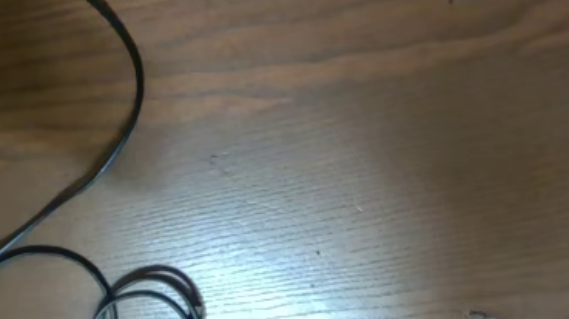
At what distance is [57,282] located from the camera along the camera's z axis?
348 mm

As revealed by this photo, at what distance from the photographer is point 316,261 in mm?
348

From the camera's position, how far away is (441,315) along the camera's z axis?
1.175 ft

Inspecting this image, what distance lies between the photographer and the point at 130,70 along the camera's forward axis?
0.318 meters

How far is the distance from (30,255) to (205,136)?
0.158 meters

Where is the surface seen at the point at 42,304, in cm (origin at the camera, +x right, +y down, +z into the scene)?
(-18.2, 10.8, 35.1)

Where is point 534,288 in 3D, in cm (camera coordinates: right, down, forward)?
(17.0, 8.9, 35.5)

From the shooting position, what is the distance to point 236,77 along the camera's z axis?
321 mm

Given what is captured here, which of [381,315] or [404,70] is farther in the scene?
[381,315]

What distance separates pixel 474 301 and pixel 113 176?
26.4 centimetres

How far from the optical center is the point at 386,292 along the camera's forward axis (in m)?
0.353

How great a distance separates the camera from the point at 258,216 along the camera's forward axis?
1.116ft

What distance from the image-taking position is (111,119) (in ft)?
1.064

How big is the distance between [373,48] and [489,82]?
74 millimetres

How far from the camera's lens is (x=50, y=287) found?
348mm

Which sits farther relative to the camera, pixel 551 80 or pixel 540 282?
pixel 540 282

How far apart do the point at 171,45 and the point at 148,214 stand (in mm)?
115

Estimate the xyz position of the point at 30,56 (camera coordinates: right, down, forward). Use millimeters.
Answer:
(-165, -68, 314)

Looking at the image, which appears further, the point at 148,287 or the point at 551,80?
the point at 148,287

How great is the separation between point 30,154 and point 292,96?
7.17 inches

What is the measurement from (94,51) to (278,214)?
16.1 centimetres
